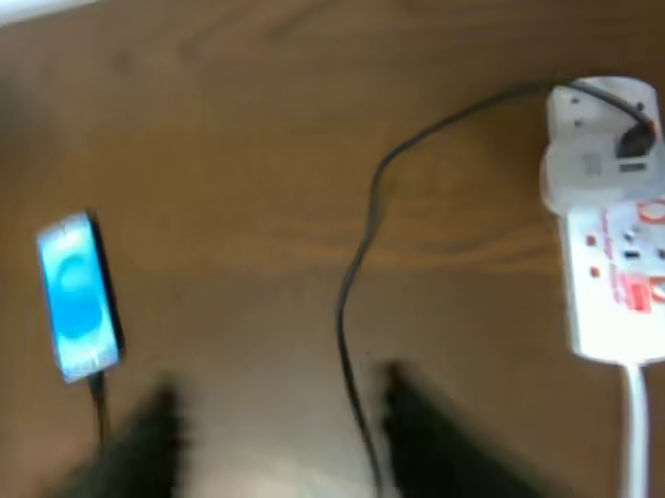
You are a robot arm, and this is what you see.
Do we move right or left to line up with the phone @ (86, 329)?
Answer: left
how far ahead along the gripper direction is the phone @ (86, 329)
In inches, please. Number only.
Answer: 11.9
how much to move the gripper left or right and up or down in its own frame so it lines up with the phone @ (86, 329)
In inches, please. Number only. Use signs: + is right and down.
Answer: -7.3, 7.6
